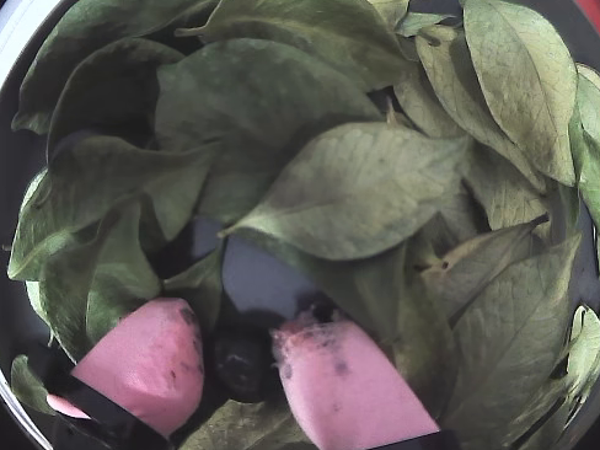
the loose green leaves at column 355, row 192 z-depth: 4.3 inches
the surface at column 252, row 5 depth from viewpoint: 4.4 inches
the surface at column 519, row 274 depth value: 4.8 inches
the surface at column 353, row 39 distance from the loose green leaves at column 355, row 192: 1.1 inches
